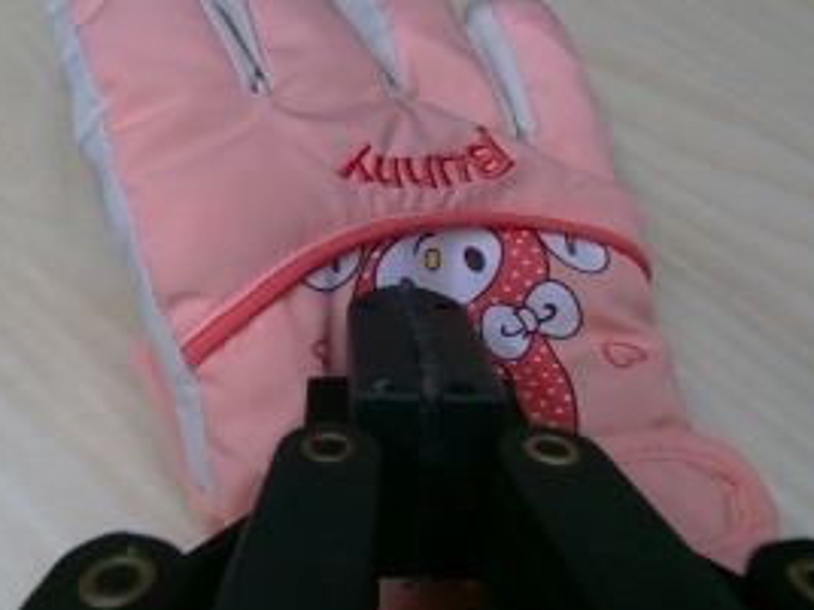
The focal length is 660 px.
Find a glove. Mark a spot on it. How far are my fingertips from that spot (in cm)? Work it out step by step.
Where the fingertips would meet: at (385, 329), depth ~ 11.2 cm
Glove: at (344, 141), depth ~ 11.9 cm
Forward = object depth - fingertip depth = 11.9 - 11.2 = 0.7 cm
Right of the fingertips ~ -0.7 cm
Down from the fingertips ~ -3.3 cm
Straight-line distance = sqrt(forward**2 + right**2 + down**2) = sqrt(0.7**2 + (-0.7)**2 + (-3.3)**2) = 3.4 cm
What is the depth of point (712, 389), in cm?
13.9
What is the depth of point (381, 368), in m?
0.08
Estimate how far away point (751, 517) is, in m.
0.09
